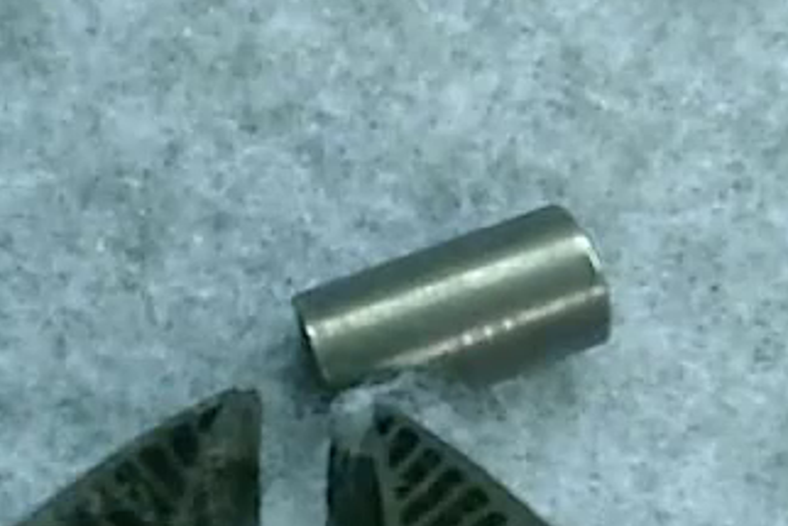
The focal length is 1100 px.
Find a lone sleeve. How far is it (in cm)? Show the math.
Position in the image: (456, 299)
Edge pixels: (313, 366), (599, 265)
Span in the image = sqrt((599 - 313)^2 + (366 - 265)^2) = 303 px
Real span ≈ 3.5 cm
Depth = focal length * real span / span in the image = 1100 * 3.5 / 303 = 12.7 cm
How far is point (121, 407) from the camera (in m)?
0.13
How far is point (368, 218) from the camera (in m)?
0.14
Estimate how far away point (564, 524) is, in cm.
13.6
